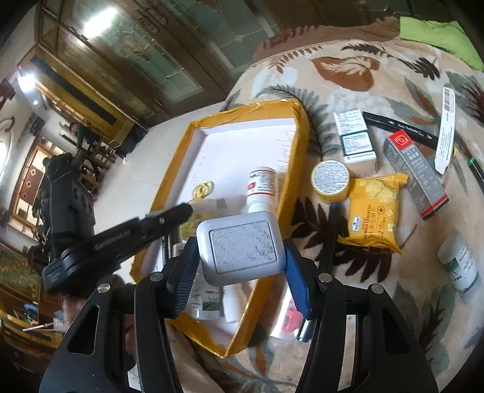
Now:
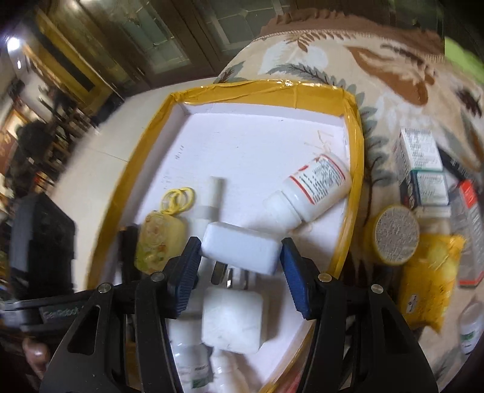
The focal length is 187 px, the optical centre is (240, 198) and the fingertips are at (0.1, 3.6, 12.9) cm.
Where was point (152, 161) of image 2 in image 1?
[184, 169]
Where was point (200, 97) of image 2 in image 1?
[211, 122]
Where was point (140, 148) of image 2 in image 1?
[174, 162]
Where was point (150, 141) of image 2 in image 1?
[180, 157]
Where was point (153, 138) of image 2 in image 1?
[182, 155]
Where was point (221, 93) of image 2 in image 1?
[223, 117]
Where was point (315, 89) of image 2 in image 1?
[276, 104]
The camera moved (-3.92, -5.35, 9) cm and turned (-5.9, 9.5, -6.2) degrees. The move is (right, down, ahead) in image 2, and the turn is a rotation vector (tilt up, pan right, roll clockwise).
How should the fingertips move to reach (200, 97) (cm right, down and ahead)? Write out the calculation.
Same point in image 1: (211, 122)
Lens distortion: too large to triangulate
Depth ≈ 20.3 cm
Right of the camera ≈ -4.9 cm
Down from the camera ≈ -12.4 cm
Offset = (right, down, depth) − fingertips = (-4.9, -12.4, 20.3) − (0.1, 3.6, 12.9) = (-5.0, -16.0, 7.4) cm
Between the fingers? no
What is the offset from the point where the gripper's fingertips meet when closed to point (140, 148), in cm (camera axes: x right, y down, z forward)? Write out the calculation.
Same point in image 1: (174, 162)
Lens distortion: too large to triangulate
Depth ≈ 19.8 cm
Right of the camera ≈ -12.0 cm
Down from the camera ≈ -6.0 cm
Offset = (right, down, depth) − fingertips = (-12.0, -6.0, 19.8) − (0.1, 3.6, 12.9) = (-12.1, -9.6, 6.9) cm
Between the fingers? no
